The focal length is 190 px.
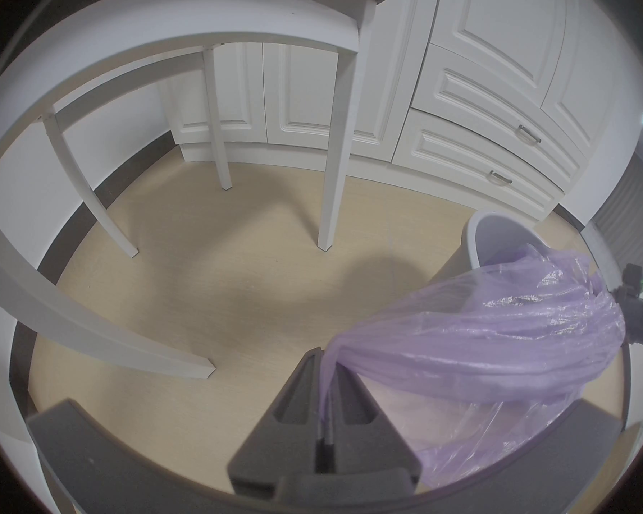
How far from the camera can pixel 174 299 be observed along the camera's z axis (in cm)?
31.0

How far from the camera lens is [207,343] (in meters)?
0.275

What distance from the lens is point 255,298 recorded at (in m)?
0.333

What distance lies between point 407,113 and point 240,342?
661mm

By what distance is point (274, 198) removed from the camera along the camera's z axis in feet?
1.660

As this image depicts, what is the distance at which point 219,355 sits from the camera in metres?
0.266

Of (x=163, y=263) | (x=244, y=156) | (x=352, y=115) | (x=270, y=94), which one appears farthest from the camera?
(x=244, y=156)

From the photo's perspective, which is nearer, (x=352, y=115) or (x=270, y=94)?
(x=352, y=115)

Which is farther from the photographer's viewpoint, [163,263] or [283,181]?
[283,181]

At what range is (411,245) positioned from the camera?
44.6 cm

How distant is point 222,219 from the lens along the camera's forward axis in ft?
1.455

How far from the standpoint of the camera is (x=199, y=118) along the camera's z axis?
0.464m

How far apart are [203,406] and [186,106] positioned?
0.811m

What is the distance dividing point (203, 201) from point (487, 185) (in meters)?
0.938

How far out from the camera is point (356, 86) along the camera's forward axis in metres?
0.166

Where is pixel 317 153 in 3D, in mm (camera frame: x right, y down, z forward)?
(-15, -335, 557)

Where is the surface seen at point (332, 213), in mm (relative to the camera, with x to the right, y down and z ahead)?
(19, -77, 326)

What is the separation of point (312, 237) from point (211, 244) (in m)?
0.239

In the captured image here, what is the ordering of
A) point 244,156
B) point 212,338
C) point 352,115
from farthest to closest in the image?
point 244,156 > point 212,338 > point 352,115

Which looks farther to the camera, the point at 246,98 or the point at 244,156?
the point at 244,156

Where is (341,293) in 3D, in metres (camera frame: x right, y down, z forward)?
(0.038, 0.070, 0.355)

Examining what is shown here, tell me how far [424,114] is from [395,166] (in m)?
0.188

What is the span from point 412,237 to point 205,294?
1.654 feet
